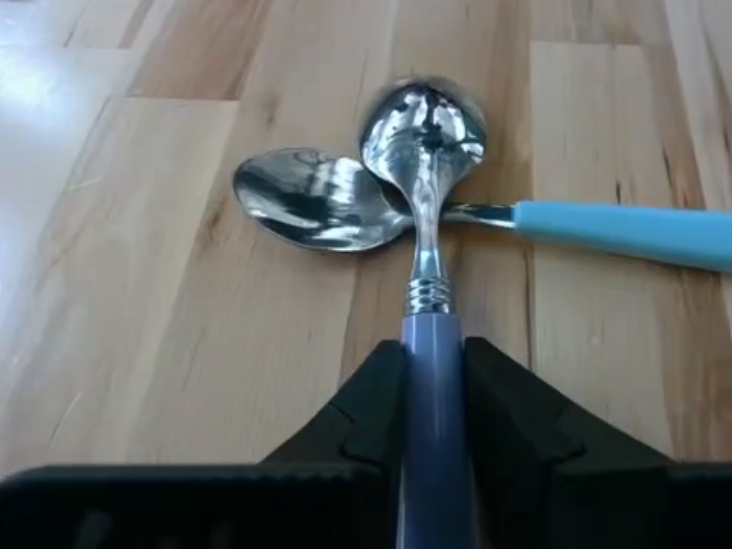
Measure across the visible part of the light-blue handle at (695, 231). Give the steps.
Real size ~ 1.2 cm
Opposite edges: (694, 266), (697, 210)
Size in pixels = sqrt((697 - 694)**2 + (266 - 210)**2) = 56 px
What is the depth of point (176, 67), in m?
0.133
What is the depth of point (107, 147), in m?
0.124
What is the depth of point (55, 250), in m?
0.113
